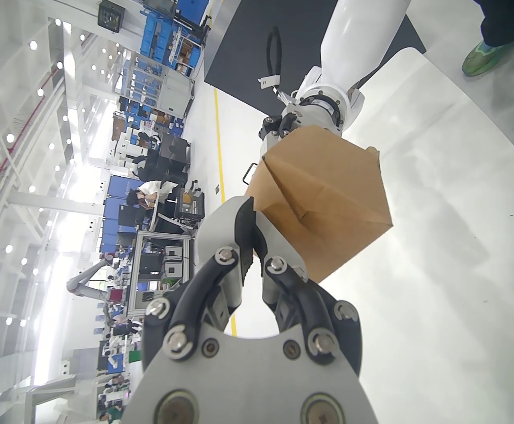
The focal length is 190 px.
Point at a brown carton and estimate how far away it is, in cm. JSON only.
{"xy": [318, 187], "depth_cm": 10.7}
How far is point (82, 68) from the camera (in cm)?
507.7
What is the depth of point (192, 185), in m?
3.841
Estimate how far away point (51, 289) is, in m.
4.595
